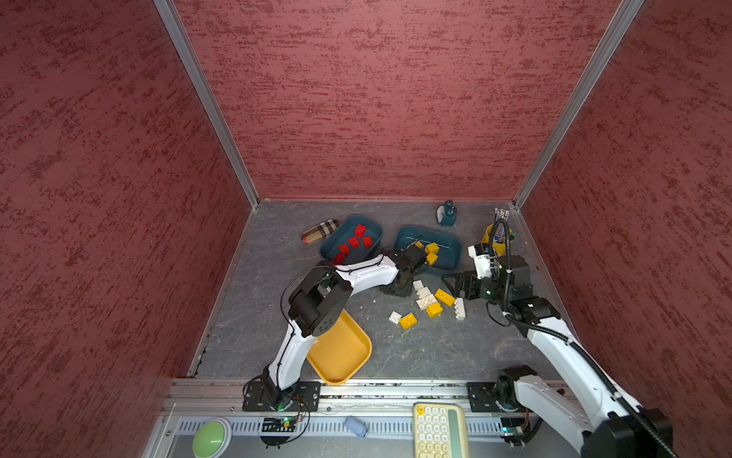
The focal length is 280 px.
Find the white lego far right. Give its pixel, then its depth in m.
(459, 306), 0.905 m
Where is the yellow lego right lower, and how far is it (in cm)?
(435, 310), 90.1 cm
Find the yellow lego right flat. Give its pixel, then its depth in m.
(450, 300), 0.941 m
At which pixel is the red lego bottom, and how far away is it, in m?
(360, 230), 1.110 m
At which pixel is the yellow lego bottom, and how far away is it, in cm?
(407, 321), 88.8 cm
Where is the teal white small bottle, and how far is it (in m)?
(446, 213), 1.102 m
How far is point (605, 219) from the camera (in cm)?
81.7
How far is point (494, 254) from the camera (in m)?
0.71
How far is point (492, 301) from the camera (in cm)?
68.8
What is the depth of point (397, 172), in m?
1.16
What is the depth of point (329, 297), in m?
0.53
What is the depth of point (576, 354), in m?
0.48
